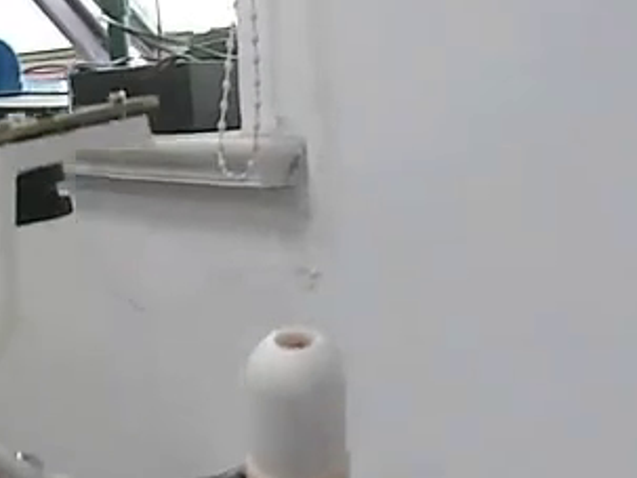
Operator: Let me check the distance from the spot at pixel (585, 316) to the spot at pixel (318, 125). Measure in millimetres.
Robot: around 226 millimetres
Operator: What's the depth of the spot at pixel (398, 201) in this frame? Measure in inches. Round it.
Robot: around 23 inches
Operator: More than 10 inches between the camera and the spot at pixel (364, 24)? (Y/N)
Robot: Y
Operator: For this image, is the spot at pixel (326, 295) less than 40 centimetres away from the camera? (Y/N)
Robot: N
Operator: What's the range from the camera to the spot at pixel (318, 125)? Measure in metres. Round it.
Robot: around 0.62 metres
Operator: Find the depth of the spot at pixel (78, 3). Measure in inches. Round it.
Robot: around 43 inches
